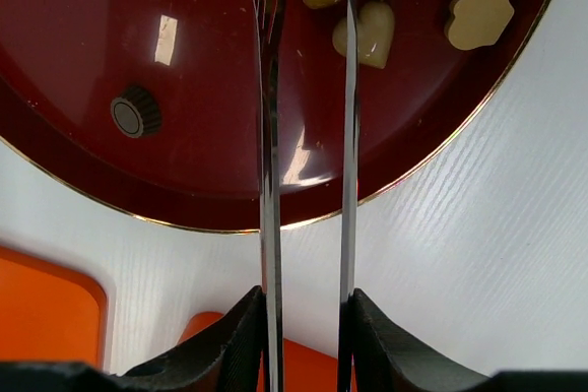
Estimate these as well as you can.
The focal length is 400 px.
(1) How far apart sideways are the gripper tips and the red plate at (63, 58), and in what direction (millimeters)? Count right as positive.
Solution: -127
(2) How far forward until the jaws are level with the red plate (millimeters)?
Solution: 121
